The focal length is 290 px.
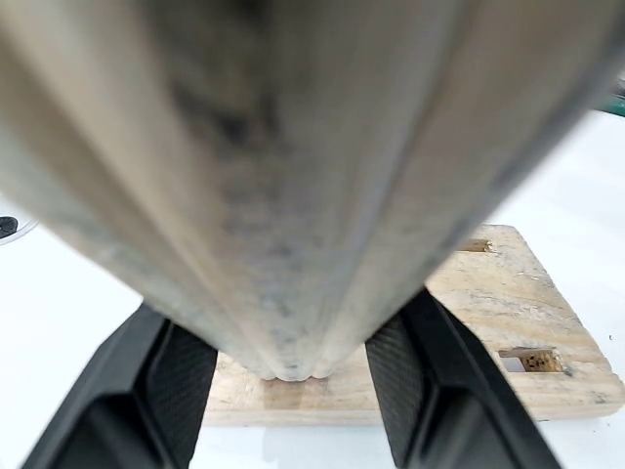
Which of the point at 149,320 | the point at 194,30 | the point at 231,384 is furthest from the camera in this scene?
the point at 231,384

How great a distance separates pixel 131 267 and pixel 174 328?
0.072 feet

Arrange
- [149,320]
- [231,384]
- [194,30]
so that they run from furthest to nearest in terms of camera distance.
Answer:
[231,384]
[149,320]
[194,30]

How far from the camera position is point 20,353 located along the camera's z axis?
0.158 metres

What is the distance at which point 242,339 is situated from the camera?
0.230 feet

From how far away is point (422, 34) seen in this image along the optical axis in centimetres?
2.5

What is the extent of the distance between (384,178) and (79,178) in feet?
0.117

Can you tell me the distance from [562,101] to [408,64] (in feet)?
0.061

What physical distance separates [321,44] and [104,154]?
2.6 centimetres

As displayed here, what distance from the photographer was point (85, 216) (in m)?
0.038

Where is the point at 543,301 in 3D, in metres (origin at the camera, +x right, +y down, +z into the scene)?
(0.113, 0.026, 0.145)

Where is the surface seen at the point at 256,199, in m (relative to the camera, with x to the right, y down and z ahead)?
(-0.007, -0.006, 0.036)

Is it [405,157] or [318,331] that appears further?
[318,331]

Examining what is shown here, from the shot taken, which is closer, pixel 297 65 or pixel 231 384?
pixel 297 65

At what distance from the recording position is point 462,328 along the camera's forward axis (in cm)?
6.3

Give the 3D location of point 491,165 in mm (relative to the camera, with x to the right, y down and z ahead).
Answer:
(21, -10, 35)

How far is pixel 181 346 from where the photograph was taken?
0.066 m

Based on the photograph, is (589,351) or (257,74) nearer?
(257,74)

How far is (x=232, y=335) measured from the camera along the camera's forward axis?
69 millimetres

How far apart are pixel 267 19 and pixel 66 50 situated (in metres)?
0.018

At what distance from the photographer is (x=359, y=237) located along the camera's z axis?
0.043 m

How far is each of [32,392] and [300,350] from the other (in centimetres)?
16.2

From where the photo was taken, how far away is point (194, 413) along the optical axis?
7.1 cm
